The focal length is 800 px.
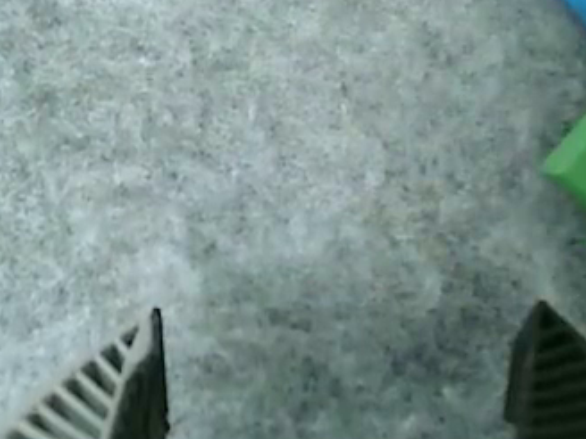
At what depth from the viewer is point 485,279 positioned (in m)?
0.146

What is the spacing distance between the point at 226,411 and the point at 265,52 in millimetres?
70

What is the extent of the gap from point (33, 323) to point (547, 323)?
0.092 metres

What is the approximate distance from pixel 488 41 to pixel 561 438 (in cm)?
8.4

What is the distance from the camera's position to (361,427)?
0.142 m

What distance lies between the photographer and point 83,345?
15.0cm

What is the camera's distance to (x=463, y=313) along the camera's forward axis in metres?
0.145

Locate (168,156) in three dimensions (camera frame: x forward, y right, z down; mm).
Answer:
(157, -24, -12)

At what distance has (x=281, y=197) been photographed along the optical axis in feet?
0.501

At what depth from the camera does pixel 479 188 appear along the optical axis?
0.490 feet

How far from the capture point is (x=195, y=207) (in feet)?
0.505

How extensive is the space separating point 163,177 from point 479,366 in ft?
0.223

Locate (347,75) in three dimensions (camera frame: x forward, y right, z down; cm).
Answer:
(15.7, 1.1, -2.8)

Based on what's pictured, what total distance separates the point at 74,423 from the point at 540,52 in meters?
0.107

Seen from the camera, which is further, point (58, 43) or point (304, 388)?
point (58, 43)

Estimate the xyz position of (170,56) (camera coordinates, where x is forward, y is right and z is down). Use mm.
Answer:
(161, -25, -33)

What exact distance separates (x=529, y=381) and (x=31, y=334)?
0.092 metres

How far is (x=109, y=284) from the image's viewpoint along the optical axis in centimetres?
15.2

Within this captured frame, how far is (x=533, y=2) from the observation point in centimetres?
15.7
